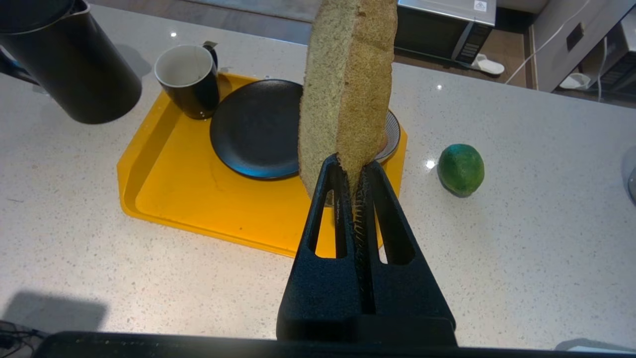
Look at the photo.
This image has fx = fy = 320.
The distance between the lens and the yellow tray at (199, 204) is 51cm.
Of the surface at (424, 174) and the surface at (452, 295), the more remote from the camera is the surface at (424, 174).
In this image, the depth of the surface at (443, 168) is roughly 51cm.
Of the surface at (489, 63) and the surface at (619, 292), the one farther from the camera is the surface at (489, 63).
In camera coordinates, the surface at (197, 109) has a depth of 54cm.
The camera is separated from the surface at (576, 23) by 151cm.
The distance from the yellow tray at (199, 204) to the surface at (443, 168) is 39cm.
In the real scene, the surface at (489, 63) and the surface at (197, 109) are separated by 187cm, point to point.
